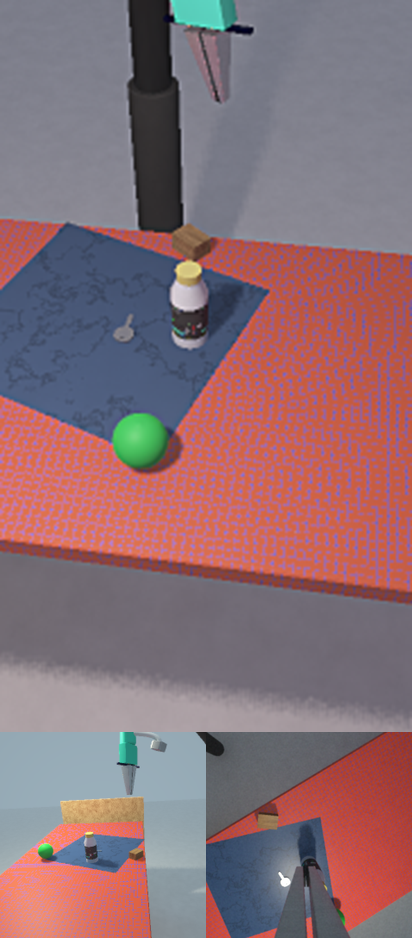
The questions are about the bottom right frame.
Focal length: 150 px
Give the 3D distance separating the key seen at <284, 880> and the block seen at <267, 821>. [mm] Somewhere around 186 mm.
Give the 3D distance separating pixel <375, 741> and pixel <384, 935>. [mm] Somewhere around 2044 mm.
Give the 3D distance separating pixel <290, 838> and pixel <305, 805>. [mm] Somewhere around 97 mm.
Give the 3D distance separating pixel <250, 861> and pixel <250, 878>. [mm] Somewhere around 51 mm.
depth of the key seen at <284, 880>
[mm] That's 429 mm.
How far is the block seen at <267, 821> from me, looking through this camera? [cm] Somewhere near 33.7 cm.
